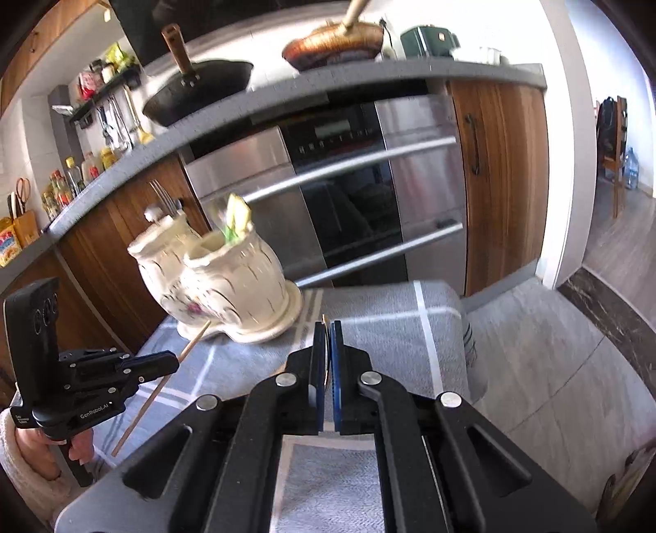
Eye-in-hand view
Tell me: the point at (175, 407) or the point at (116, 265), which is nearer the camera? the point at (175, 407)
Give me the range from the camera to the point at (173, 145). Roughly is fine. 36 centimeters
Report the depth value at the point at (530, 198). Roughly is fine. 60 centimeters
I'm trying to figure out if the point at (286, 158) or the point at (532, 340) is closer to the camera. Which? the point at (286, 158)
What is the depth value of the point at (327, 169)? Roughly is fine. 43 centimeters
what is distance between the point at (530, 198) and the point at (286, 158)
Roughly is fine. 76 centimeters
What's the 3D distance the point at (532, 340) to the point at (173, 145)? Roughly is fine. 110 centimeters
